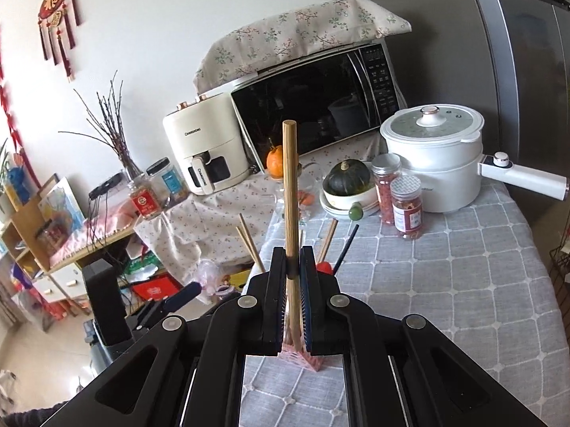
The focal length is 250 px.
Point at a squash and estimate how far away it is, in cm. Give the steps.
Pixel: (348, 178)
Edge pixels: (347, 159), (347, 196)
Apparent size = 196 − 159 = 37 px
True size ≈ 8.6 cm
Distance = focal length × true size / apparent size = 250 × 8.6 / 37 = 58.1 cm
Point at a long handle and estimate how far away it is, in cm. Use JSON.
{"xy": [293, 244], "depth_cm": 11.3}
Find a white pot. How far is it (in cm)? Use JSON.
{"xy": [436, 140], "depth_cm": 36.9}
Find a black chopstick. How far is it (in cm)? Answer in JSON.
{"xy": [355, 230], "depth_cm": 51.5}
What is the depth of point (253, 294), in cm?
9.1
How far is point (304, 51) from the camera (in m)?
0.553
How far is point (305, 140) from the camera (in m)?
0.681
